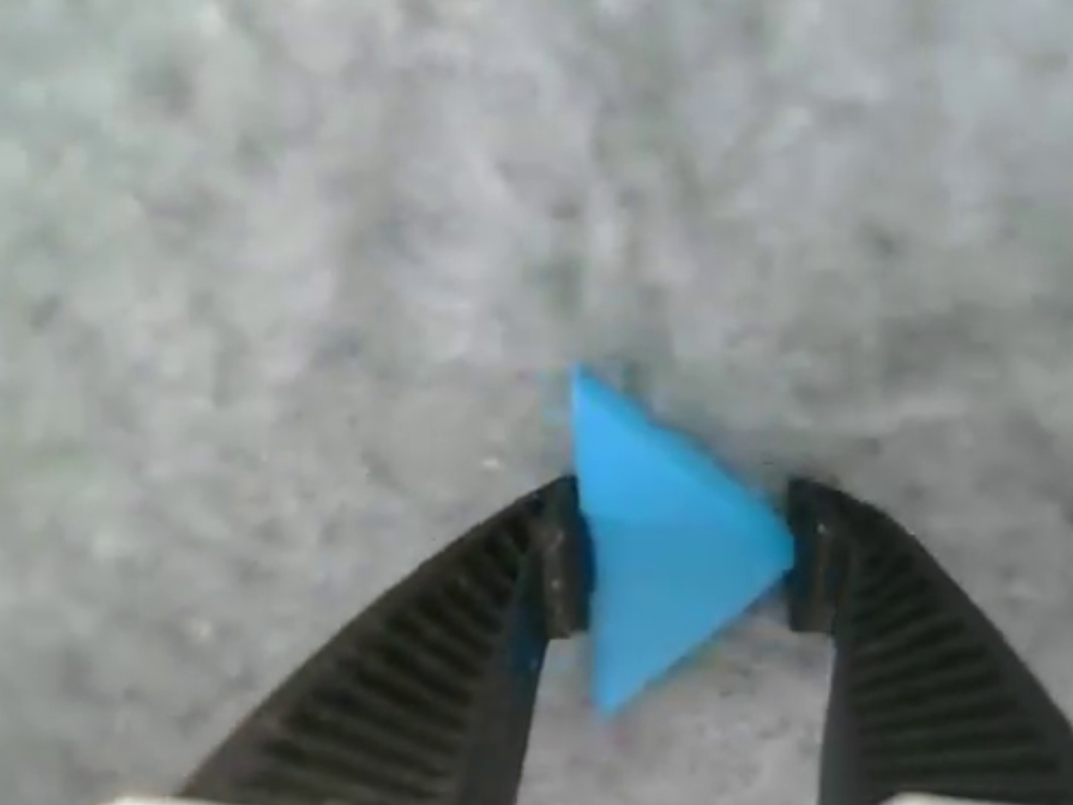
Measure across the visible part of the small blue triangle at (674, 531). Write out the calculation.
Real size ≈ 2.4 cm
Opposite edges: (591, 539), (784, 522)
Apparent size = √((784 - 591)² + (539 - 522)²) = 194 px
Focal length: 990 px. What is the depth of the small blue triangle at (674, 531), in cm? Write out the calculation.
Depth = focal length · real size / apparent size = 990 · 2.4 / 194 = 12.2 cm
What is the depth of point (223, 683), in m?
0.146
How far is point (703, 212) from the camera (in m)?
0.109
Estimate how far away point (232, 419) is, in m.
0.126
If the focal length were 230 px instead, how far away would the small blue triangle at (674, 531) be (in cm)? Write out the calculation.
Depth = focal length · real size / apparent size = 230 · 2.4 / 194 = 2.8 cm
